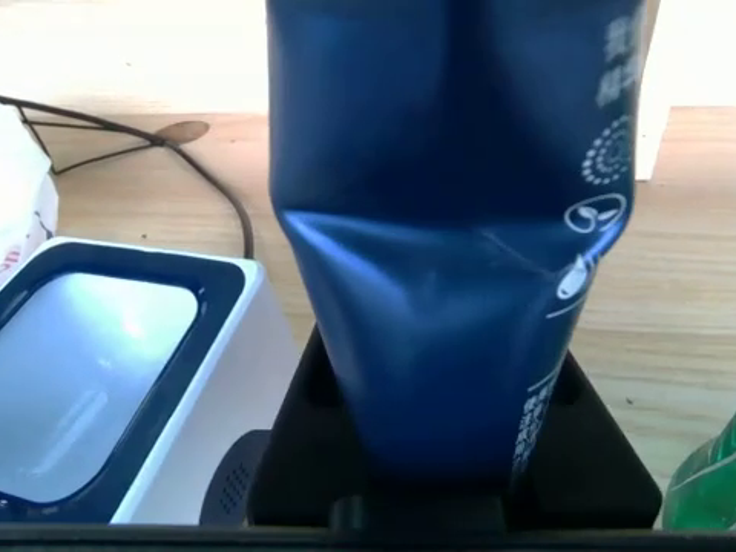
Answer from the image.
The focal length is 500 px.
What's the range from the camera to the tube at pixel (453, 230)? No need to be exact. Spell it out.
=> Five centimetres.
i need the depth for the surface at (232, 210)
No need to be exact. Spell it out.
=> Thirty-two centimetres.
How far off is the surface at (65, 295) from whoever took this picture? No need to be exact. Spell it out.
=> Sixteen centimetres.
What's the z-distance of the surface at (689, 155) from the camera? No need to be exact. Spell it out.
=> Twenty-eight centimetres.
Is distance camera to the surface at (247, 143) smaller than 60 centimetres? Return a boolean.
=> True
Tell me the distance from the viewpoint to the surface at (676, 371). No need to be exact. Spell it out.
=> Eighteen centimetres.
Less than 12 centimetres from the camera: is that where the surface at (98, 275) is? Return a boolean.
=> False
